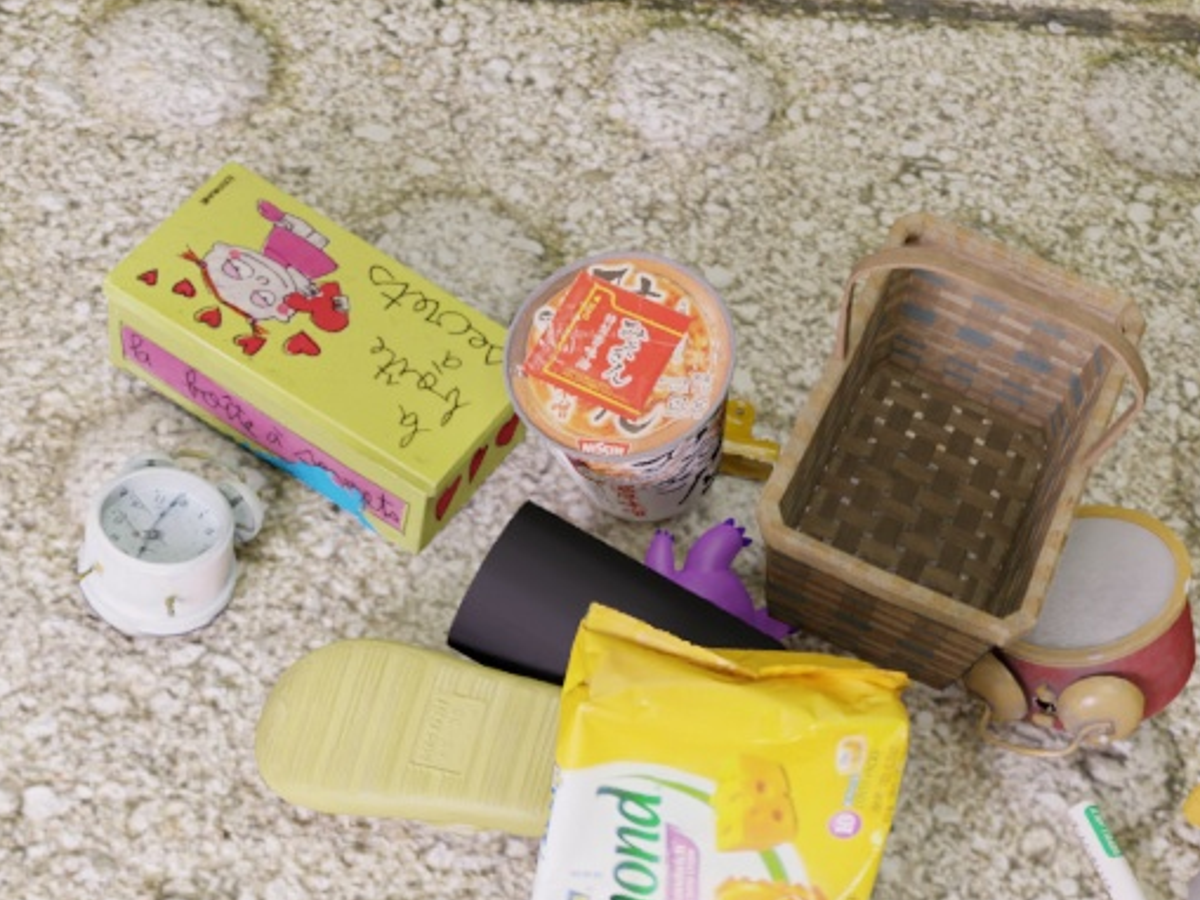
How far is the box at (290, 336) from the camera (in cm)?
120.8
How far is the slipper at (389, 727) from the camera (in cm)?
108.8
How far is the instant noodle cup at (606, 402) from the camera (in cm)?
118.8
